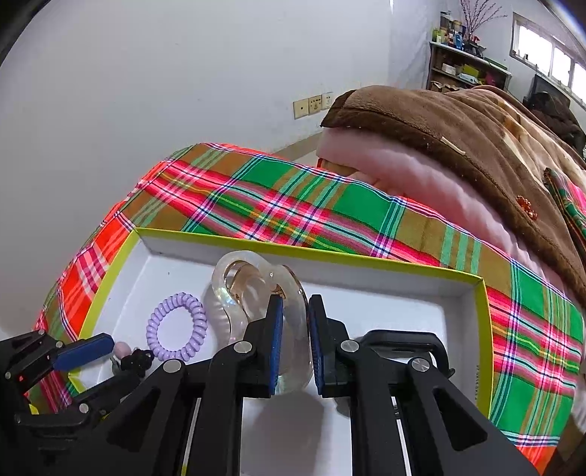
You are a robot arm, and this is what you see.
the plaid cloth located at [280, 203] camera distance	209 millimeters.
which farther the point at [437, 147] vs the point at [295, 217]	The point at [437, 147].
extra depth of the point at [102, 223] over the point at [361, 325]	97 millimeters.
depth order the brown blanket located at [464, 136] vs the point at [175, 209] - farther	The brown blanket located at [464, 136].
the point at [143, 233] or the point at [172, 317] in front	The point at [172, 317].
